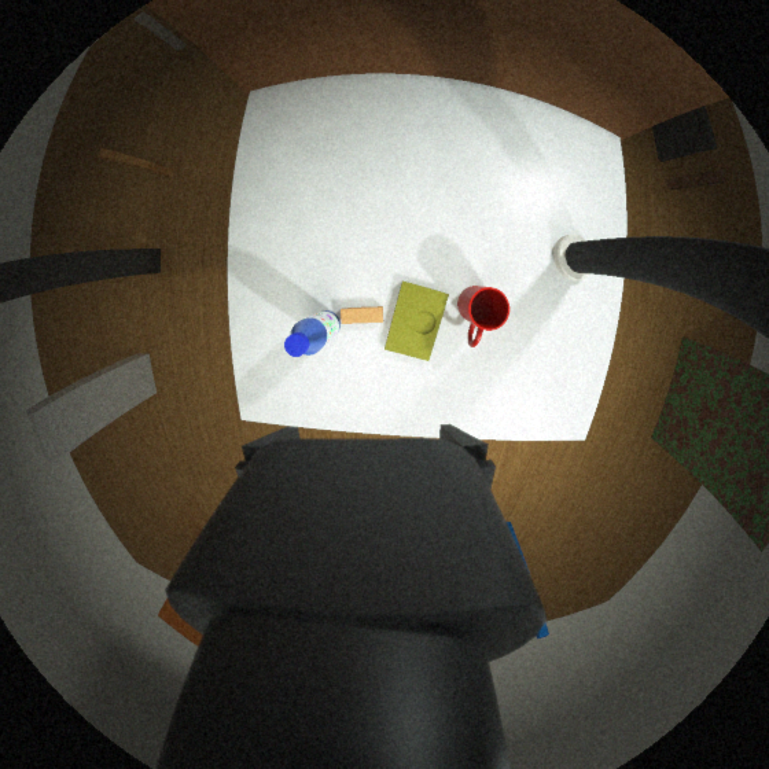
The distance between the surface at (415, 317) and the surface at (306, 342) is 8 in.
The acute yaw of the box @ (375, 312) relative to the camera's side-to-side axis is 2°.
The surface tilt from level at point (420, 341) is 2°.
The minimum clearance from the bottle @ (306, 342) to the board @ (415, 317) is 3 in.
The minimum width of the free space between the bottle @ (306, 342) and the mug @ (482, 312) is 8 in.
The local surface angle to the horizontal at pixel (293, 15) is 90°.
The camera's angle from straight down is 21°.
